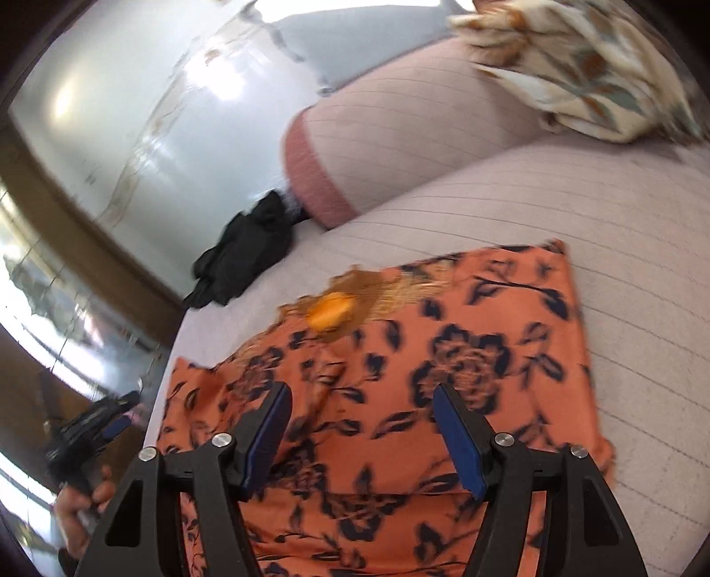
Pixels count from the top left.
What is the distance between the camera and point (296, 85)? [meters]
0.481 meters
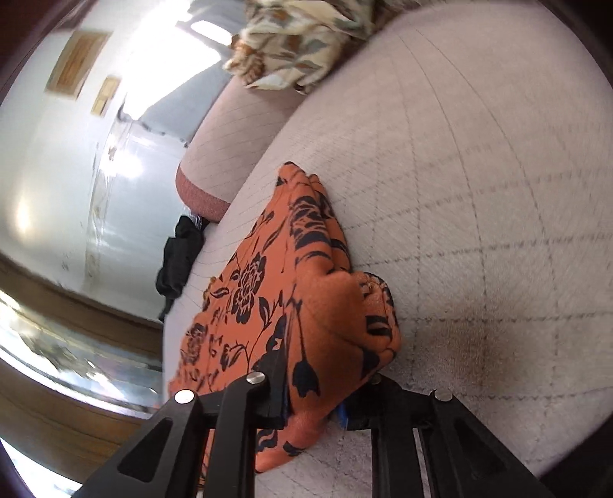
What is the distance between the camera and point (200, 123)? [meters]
0.603 meters
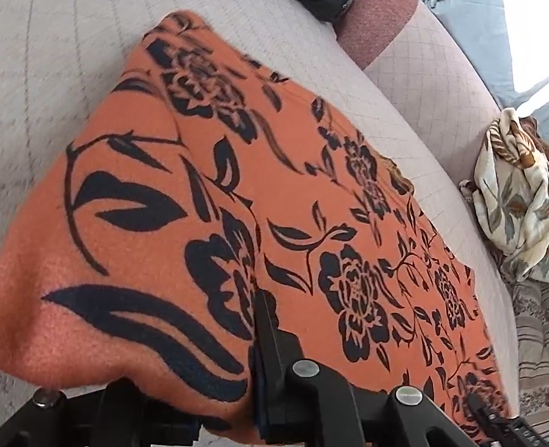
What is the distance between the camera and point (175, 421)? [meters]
0.063 meters
